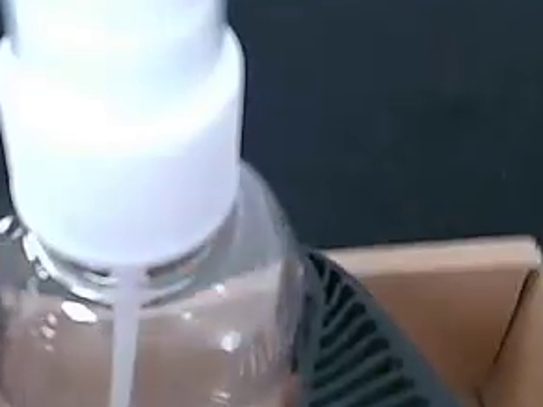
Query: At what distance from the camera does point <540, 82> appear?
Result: 277 mm
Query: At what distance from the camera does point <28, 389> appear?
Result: 112 mm
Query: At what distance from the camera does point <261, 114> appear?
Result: 270 mm
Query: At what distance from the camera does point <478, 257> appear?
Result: 173 mm
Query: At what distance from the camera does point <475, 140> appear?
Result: 261 mm
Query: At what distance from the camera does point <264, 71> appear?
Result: 283 mm
